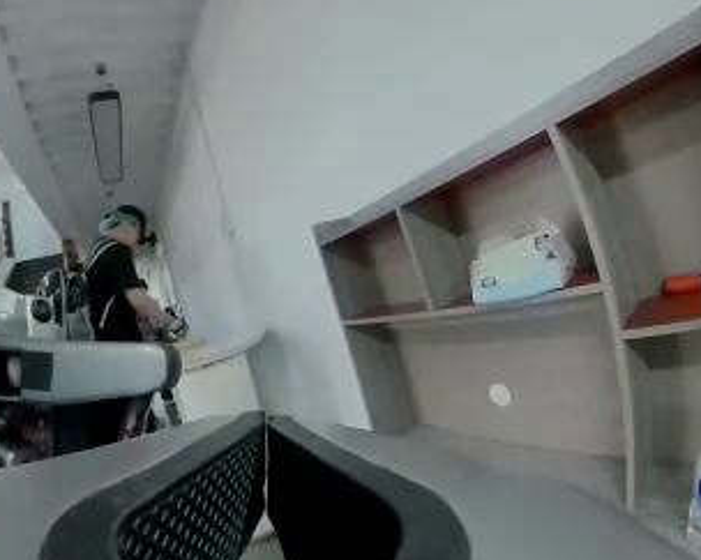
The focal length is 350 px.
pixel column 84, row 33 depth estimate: 1.2 m.
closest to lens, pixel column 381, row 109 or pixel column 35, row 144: Pixel column 381, row 109.
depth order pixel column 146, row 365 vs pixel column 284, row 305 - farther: Pixel column 284, row 305.
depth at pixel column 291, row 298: 1.4 m.
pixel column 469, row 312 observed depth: 0.6 m.
